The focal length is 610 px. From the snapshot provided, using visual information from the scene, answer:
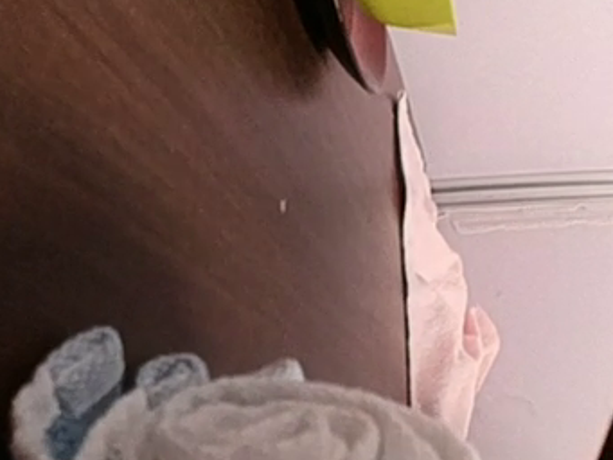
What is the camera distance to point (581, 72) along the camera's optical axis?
561 mm

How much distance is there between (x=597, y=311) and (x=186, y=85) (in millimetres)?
690

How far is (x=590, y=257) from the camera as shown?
0.72 meters

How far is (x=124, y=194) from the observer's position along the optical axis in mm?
106

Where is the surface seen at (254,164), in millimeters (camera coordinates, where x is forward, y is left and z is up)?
(170, 14, 19)

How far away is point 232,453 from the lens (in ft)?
0.23

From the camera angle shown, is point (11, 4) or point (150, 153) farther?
point (150, 153)

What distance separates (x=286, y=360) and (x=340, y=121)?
140 millimetres

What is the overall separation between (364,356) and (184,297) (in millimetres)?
185

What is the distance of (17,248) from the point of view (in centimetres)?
7.7

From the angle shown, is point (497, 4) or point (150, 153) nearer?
point (150, 153)

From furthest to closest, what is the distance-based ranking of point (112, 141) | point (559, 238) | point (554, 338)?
point (559, 238), point (554, 338), point (112, 141)

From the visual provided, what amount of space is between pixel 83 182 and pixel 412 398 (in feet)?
1.35

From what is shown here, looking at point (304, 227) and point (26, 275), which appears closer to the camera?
point (26, 275)

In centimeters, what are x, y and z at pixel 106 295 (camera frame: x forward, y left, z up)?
(9.7, 3.3, -1.1)

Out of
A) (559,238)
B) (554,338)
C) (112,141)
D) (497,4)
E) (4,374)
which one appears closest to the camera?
(4,374)

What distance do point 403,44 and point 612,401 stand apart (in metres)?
0.47

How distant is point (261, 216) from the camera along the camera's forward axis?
17.2 centimetres

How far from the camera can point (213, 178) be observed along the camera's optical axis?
143mm

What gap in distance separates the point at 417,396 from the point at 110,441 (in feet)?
1.40

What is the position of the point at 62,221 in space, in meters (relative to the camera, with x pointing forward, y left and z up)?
(0.088, 0.037, 0.002)

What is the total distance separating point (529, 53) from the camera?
54.5 centimetres

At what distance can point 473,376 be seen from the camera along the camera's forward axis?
53.3 centimetres
